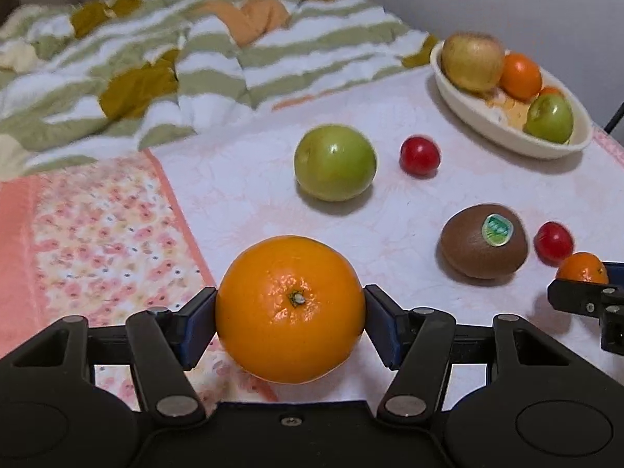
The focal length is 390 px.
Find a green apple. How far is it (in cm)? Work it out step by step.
Position in the image: (336, 162)
Edges: (294, 162), (376, 162)
Span in pixels = 376 − 294 = 82 px
True span ≈ 5.6 cm
Depth = focal length × true span ÷ span in pixels = 390 × 5.6 ÷ 82 = 26.6 cm
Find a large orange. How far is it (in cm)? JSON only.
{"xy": [290, 298], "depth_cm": 12.6}
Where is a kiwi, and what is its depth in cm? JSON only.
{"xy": [483, 242], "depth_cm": 21.5}
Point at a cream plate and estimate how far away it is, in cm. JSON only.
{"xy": [483, 117], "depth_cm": 30.7}
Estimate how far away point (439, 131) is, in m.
0.342
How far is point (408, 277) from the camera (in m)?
0.239
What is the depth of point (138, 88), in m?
0.625
